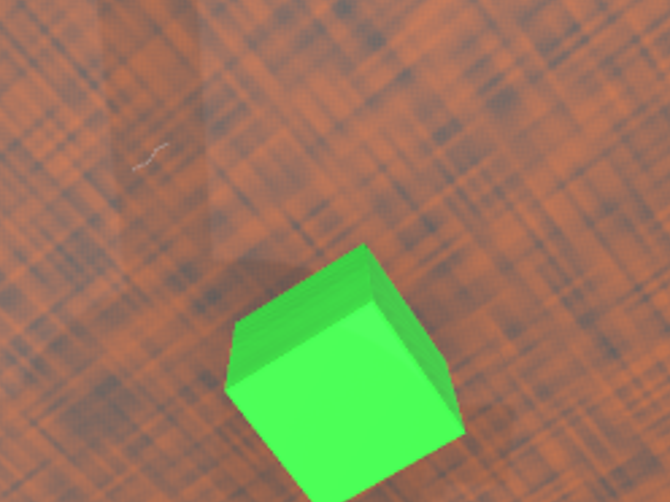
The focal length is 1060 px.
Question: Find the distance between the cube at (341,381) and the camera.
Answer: Approximately 239 mm.

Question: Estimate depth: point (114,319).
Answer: Approximately 275 mm.

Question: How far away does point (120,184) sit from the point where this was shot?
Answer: Approximately 263 mm.

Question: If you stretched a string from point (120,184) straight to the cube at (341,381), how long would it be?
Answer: Approximately 75 mm.

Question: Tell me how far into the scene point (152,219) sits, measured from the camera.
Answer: Approximately 266 mm.

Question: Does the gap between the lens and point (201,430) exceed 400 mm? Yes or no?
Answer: No.

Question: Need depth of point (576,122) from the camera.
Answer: Approximately 261 mm.

